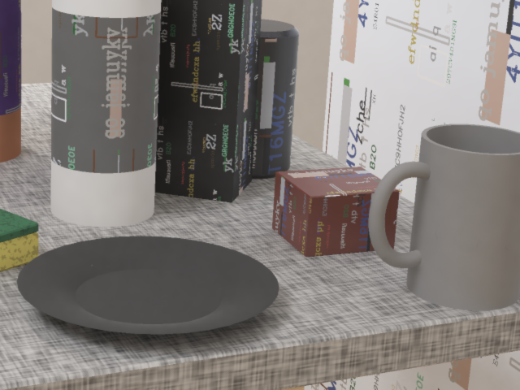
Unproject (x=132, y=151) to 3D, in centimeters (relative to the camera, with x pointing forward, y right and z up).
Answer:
(87.3, -9.0, 3.1)

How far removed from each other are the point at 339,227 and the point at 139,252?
14.0 centimetres

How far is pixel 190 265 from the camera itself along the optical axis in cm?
79.9

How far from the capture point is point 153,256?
0.81 meters

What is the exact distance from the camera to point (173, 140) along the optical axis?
948 millimetres

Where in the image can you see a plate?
[148,284]

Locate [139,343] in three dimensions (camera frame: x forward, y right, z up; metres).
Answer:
(0.700, -0.068, -0.084)

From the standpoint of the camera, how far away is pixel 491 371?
120.9cm

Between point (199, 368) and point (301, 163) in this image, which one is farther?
point (301, 163)

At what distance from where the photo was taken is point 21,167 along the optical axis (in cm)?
100.7

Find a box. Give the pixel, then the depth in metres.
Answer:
(329, 210), 0.842 metres

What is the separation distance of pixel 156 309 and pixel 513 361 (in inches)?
21.28

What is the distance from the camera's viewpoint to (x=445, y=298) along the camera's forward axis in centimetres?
77.6

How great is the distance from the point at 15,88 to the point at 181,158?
165mm

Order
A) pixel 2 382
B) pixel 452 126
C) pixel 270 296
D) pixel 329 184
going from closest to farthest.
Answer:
1. pixel 2 382
2. pixel 270 296
3. pixel 452 126
4. pixel 329 184

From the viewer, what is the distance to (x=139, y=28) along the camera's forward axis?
0.85 metres

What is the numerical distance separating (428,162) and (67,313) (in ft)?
0.79

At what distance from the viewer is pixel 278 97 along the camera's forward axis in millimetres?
995

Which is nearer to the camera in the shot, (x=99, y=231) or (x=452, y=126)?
(x=452, y=126)
